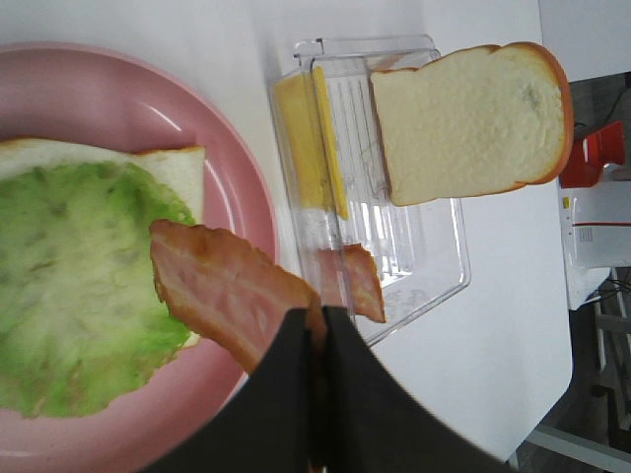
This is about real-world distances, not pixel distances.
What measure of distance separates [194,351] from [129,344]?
1.86 inches

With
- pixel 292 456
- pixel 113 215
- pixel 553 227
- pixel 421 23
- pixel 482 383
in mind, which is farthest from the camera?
pixel 553 227

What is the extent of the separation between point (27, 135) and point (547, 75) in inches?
11.63

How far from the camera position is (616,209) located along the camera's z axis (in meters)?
1.794

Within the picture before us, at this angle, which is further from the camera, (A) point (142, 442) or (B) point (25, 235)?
(A) point (142, 442)

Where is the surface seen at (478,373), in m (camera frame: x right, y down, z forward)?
(0.167, 0.161, 0.496)

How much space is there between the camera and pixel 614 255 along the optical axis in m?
1.718

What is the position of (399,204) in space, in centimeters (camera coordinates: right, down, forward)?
(6.9, -0.8, 39.2)

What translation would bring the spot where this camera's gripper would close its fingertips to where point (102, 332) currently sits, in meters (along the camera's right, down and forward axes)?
(-0.099, 0.024, 0.110)

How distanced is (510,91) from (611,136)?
81.08 inches

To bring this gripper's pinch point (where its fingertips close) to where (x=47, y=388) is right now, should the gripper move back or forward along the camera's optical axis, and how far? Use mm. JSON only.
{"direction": "forward", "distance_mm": 91}

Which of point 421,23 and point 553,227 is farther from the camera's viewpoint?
point 553,227

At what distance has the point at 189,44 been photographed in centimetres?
29.0

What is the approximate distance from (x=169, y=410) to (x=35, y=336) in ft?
0.282

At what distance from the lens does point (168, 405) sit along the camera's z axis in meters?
0.266

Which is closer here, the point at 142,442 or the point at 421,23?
the point at 142,442

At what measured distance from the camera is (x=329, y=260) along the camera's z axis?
1.020 feet

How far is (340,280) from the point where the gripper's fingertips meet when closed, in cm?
18.0

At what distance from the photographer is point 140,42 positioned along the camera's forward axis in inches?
10.68

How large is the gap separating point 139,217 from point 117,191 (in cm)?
1.6

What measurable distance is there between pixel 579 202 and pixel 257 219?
195.5cm

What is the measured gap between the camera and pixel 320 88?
271mm

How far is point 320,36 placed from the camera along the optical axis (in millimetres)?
356

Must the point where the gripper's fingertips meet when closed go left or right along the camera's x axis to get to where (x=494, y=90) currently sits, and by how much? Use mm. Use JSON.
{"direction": "right", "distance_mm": 121}

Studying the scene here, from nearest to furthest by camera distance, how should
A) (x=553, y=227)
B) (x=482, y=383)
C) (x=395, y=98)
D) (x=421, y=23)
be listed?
1. (x=395, y=98)
2. (x=421, y=23)
3. (x=482, y=383)
4. (x=553, y=227)

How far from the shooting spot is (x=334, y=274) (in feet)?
1.008

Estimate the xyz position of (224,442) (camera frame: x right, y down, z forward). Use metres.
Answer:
(-0.012, 0.031, 0.066)
